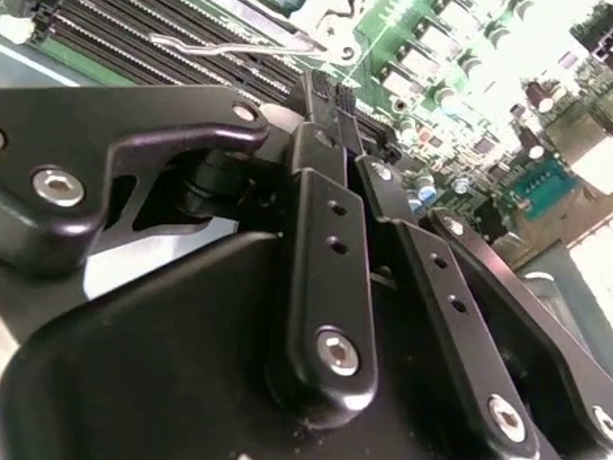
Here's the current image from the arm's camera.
- What's the range from the camera to the spot at column 373, row 151?
A: 216 mm
B: 152 mm
- A
- What's the range from the camera to the spot at column 15, row 146?
A: 75 mm
B: 158 mm
- A
- What's the range from the camera to the spot at column 508, row 383?
A: 87 mm
B: 22 mm
C: 43 mm
- A
- What's the range from the camera to the spot at column 477, row 427?
A: 127 mm
B: 75 mm
- B
